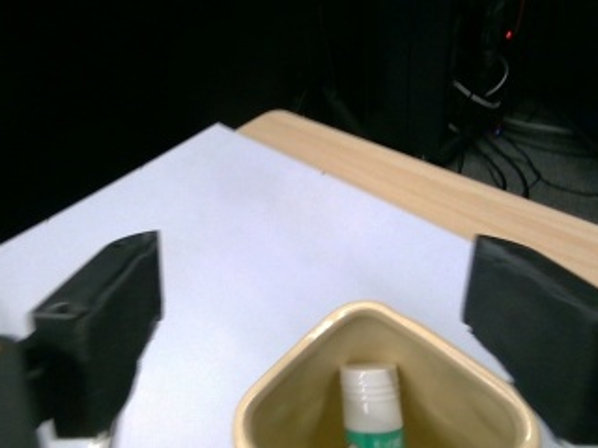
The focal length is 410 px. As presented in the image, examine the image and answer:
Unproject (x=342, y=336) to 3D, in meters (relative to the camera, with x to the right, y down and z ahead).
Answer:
(0.018, 0.048, 0.175)

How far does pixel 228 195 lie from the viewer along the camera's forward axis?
43.0 centimetres

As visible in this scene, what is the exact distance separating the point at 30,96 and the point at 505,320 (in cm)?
111.3

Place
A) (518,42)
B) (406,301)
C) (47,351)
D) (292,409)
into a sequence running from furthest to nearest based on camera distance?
(518,42) > (406,301) > (292,409) > (47,351)

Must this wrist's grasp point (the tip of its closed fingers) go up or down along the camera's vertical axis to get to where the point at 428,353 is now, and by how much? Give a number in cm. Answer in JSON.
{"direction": "down", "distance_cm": 4.4}

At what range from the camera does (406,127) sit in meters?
1.400

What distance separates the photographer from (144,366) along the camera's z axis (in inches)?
11.41

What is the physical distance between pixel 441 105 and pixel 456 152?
21.0cm

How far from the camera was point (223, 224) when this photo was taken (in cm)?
39.5

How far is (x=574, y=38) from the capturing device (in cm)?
124.5

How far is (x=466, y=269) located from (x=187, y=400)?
8.59 inches

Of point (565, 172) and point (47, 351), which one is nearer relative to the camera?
point (47, 351)

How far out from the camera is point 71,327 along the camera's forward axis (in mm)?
59

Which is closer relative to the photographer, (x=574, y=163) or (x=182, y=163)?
(x=182, y=163)

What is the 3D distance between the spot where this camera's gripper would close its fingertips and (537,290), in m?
0.056

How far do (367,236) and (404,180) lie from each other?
0.353 feet

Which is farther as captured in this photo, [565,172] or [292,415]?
[565,172]

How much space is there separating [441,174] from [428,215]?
6.4cm

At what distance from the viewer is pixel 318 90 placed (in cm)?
144.4

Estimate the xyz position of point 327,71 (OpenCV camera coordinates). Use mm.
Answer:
(99, -530, 1421)

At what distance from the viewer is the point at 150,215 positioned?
1.393 feet

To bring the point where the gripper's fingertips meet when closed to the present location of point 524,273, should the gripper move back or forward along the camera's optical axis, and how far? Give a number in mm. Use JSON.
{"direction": "back", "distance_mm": 36}

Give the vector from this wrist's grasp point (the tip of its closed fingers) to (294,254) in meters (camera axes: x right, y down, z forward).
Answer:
(-0.006, 0.020, 0.237)

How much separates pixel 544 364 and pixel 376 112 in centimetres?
144.4

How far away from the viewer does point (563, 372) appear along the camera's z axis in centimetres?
6.9

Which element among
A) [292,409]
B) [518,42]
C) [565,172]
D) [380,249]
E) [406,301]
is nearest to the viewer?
[292,409]

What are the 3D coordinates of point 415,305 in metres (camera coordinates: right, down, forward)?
(0.082, 0.057, 0.293)
